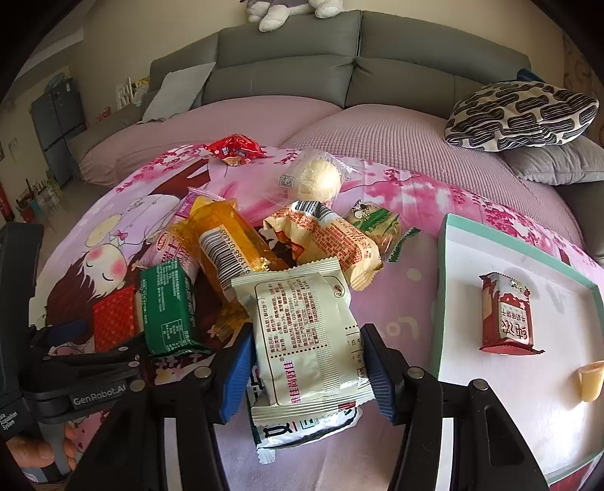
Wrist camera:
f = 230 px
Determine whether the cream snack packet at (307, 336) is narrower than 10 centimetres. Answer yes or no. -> Yes.
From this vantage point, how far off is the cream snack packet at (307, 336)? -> 10.4 centimetres.
